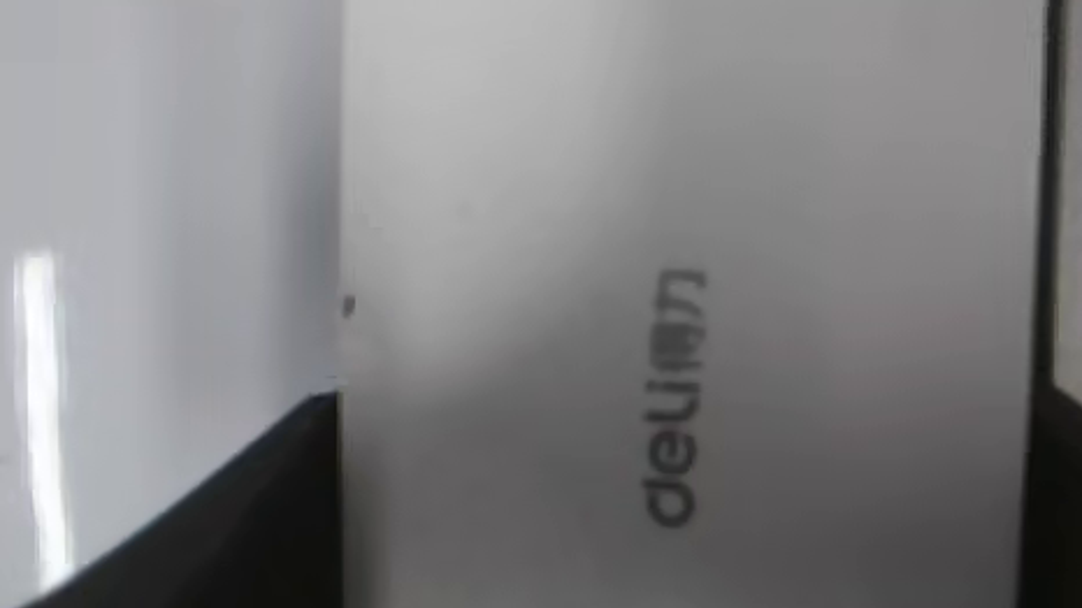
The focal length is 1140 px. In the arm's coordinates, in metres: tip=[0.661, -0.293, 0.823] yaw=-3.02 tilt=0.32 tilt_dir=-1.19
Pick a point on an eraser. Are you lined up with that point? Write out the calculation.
Eraser: at (683, 175)
Spot straight below the gripper: (677, 463)
Gap right in the picture ~ 0.002 m
Gap up in the picture ~ 0.032 m
Picture right, in the arm's axes = (cos(yaw), sin(yaw)) = (cos(-3.02), sin(-3.02)) = (-0.993, -0.121)
Picture up, in the arm's axes = (-sin(yaw), cos(yaw)) = (0.121, -0.993)
Move = gap right * picture right + gap up * picture up = 0.002 * (-0.993, -0.121) + 0.032 * (0.121, -0.993) = (0.002, -0.032) m
New position = tip + move = (0.661, -0.293) + (0.002, -0.032) = (0.663, -0.325) m
Distance to move = sqrt(0.002**2 + (-0.032)**2) = 0.032 m
Lined up (within 0.02 m)? 0.032 >= 0.02, so no
